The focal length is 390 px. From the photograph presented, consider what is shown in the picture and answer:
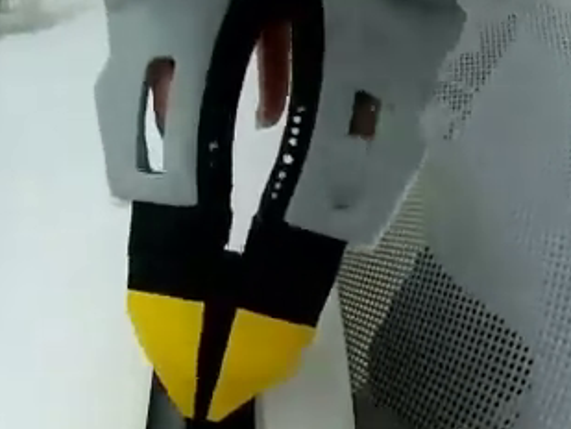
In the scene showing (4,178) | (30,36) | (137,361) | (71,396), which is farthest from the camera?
(30,36)

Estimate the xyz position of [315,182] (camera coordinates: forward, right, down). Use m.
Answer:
(0.092, 0.007, -0.008)

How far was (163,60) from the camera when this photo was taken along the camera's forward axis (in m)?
0.083

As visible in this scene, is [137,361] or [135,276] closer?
[135,276]

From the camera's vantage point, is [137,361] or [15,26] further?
[15,26]

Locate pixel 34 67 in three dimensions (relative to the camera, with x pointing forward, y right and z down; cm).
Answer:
(34.9, -26.9, -17.6)

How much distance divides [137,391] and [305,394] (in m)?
0.067

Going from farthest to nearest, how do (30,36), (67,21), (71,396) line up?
(67,21)
(30,36)
(71,396)

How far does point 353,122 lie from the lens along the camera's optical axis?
90mm

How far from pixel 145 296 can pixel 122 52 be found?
0.064m

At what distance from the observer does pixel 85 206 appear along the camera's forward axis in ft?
0.653

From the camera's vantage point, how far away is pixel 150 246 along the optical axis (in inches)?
3.75

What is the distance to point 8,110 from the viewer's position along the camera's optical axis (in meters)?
0.267

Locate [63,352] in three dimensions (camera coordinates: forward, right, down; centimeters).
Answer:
(13.1, -8.8, 5.5)

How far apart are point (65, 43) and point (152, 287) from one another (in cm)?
48.3

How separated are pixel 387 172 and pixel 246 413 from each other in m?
0.093

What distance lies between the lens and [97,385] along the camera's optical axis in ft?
0.413

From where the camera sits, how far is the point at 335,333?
17.3cm

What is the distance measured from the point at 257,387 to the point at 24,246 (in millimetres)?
141

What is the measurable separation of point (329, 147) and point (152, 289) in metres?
0.059

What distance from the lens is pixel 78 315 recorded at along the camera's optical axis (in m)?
0.146

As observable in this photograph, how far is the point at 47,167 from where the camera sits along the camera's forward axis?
0.713 ft
